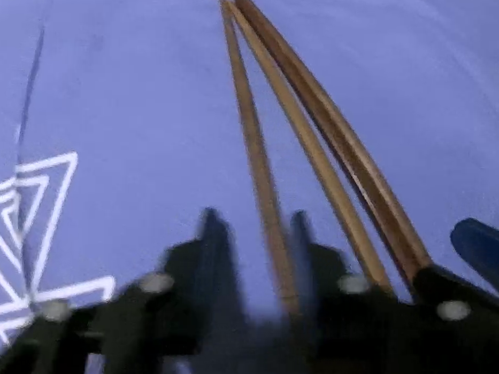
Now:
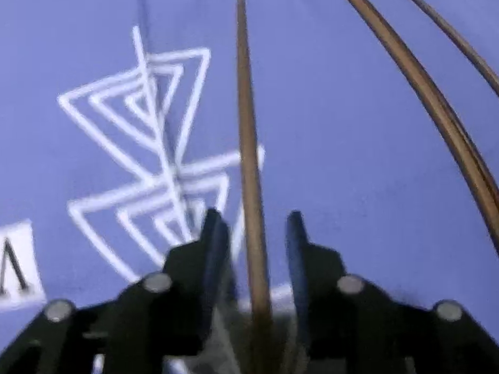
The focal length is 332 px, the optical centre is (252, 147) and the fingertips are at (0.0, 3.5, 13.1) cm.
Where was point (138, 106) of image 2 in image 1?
[10, 220]
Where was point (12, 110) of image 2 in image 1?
out of view
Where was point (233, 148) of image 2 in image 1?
[83, 277]
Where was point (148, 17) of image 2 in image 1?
[27, 110]
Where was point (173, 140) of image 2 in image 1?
[29, 266]
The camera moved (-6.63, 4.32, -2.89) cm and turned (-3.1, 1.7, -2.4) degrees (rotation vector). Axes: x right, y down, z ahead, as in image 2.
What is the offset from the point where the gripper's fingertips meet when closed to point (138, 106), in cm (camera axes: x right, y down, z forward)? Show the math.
In image 1: (10, 220)
Lens distortion: too large to triangulate
Estimated depth ≈ 15.2 cm
Right of the camera ≈ -5.5 cm
Down from the camera ≈ -2.0 cm
From the fingertips = (right, down, depth) − fingertips = (-5.5, -2.0, 15.2) − (0.0, 3.5, 13.1) = (-5.5, -5.5, 2.1) cm
Is that point where the fingertips would close? no
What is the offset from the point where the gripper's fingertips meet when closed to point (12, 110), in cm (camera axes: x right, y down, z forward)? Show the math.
In image 1: out of view, so can't triangulate
Estimated depth ≈ 14.6 cm
Right of the camera ≈ -13.2 cm
Down from the camera ≈ -2.0 cm
From the fingertips = (right, down, depth) − fingertips = (-13.2, -2.0, 14.6) − (0.0, 3.5, 13.1) = (-13.2, -5.5, 1.5) cm
Is that point where the fingertips would close? no
